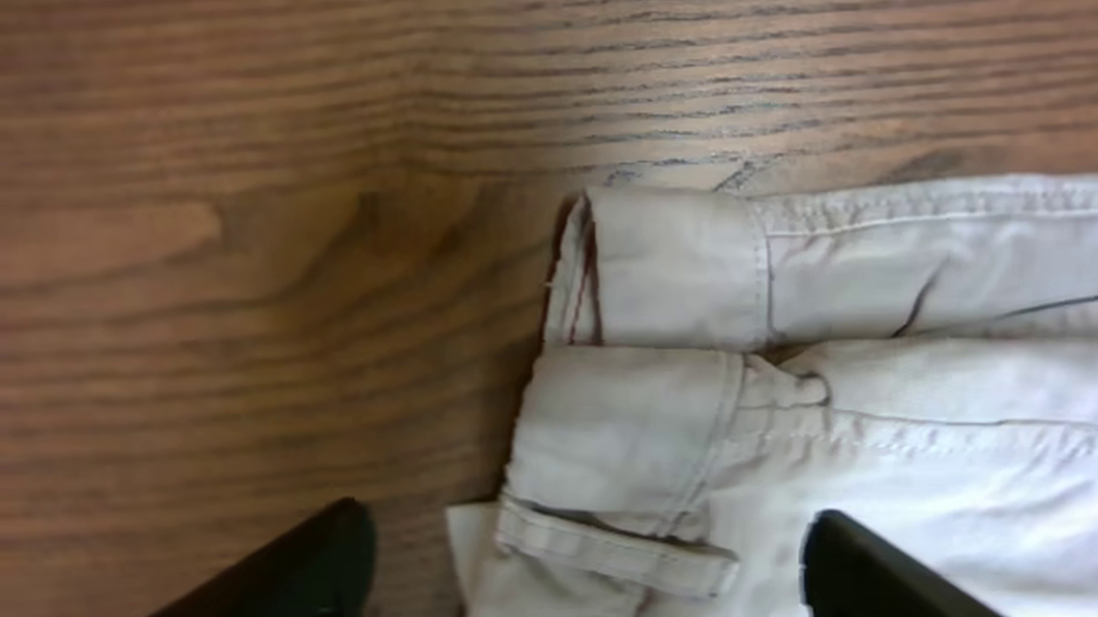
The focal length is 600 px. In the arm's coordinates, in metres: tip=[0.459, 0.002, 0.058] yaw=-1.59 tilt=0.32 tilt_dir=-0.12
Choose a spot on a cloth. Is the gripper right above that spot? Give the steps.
Cloth: pixel (975, 425)
Spot straight below the gripper: (583, 433)
Error right in the image: about 0.097 m
Error up in the image: about 0.002 m
Image right, in the arm's axes = (cos(yaw), sin(yaw)) = (cos(-1.59), sin(-1.59)) = (-0.019, -1.000)
Image up, in the arm's axes = (-sin(yaw), cos(yaw)) = (1.000, -0.019)
Move = error right * image right + error up * image up = 0.097 * (-0.019, -1.000) + 0.002 * (1.000, -0.019) = (0.000, -0.097) m
Target = tip + move = (0.459, 0.002) + (0.000, -0.097) = (0.459, -0.095) m
Length of the move = sqrt(0.000^2 + (-0.097)^2) = 0.097 m
Lined up (within 0.02 m)? 0.097 >= 0.02, so no
